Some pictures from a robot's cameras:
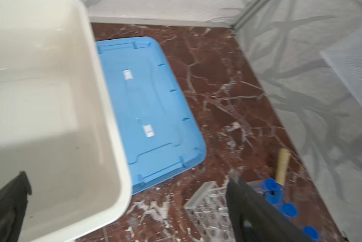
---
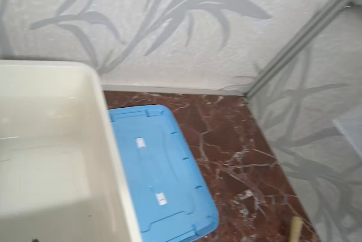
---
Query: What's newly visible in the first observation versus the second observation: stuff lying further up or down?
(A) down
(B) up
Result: (A)
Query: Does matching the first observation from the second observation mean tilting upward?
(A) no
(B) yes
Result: (A)
